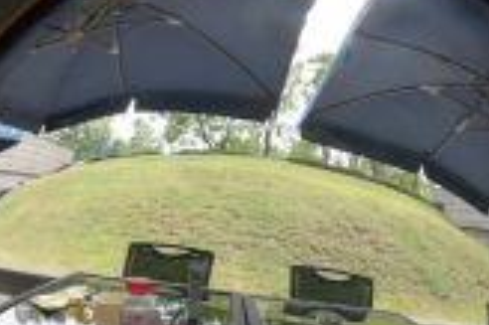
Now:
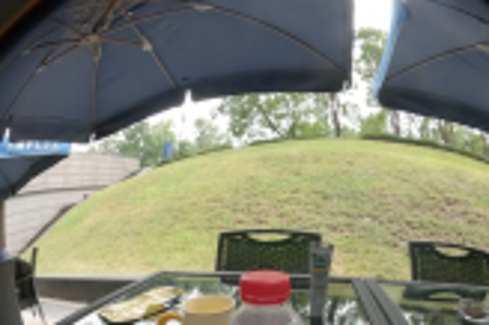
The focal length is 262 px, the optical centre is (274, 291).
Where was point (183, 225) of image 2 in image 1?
[101, 227]
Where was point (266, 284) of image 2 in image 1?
[139, 283]
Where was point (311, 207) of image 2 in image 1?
[221, 224]
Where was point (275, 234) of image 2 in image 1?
[176, 248]
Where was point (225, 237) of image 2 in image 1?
[134, 246]
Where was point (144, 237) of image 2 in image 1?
[65, 234]
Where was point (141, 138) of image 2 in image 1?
[82, 130]
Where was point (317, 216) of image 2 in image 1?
[225, 233]
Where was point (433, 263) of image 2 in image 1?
[312, 285]
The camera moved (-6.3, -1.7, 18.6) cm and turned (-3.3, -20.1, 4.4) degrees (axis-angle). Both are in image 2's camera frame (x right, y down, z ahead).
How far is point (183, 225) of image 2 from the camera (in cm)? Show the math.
In image 1: (101, 227)
Lens distortion: too large to triangulate
Depth by eye: about 373.7 cm
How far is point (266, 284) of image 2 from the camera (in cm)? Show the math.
In image 1: (139, 283)
Lens distortion: too large to triangulate
Depth by eye: about 20.3 cm
